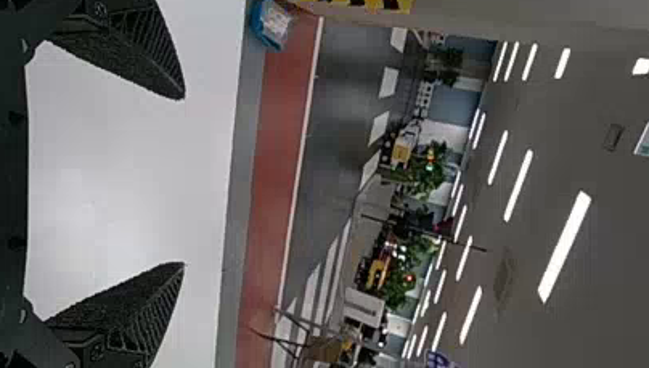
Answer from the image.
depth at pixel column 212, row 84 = 0.416 meters.
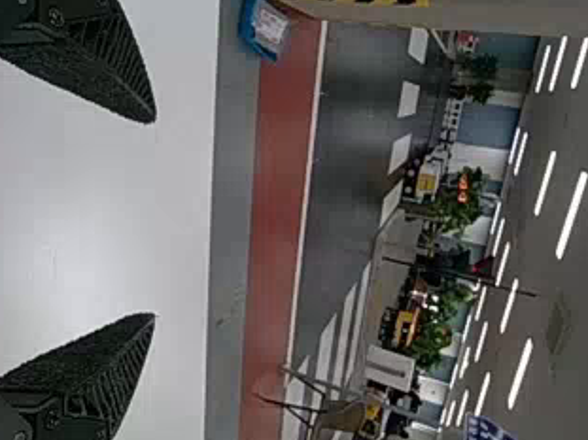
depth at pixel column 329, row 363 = 5.309 meters.
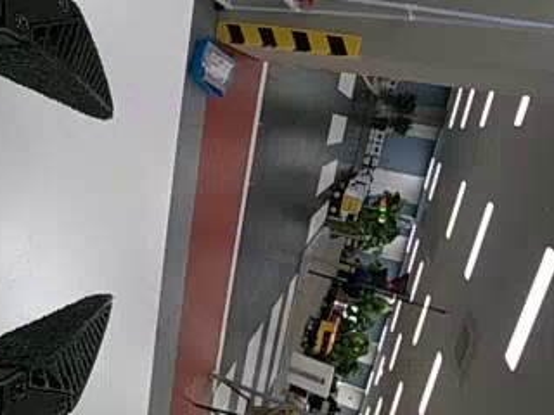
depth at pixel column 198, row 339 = 2.942 meters.
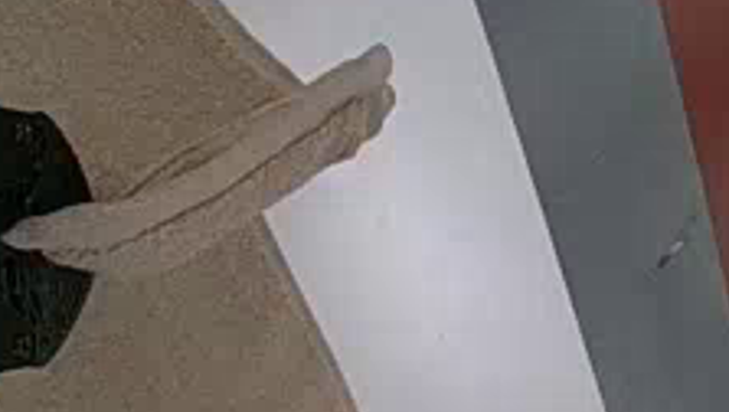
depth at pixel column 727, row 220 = 2.340 meters.
